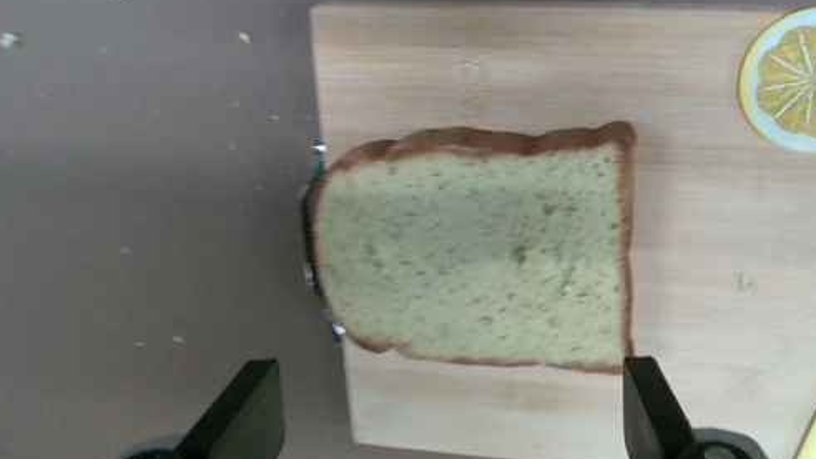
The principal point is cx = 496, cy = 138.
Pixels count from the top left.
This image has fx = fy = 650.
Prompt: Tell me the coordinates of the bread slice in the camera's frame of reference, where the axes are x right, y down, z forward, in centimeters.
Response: (-1.1, 4.7, 28.2)

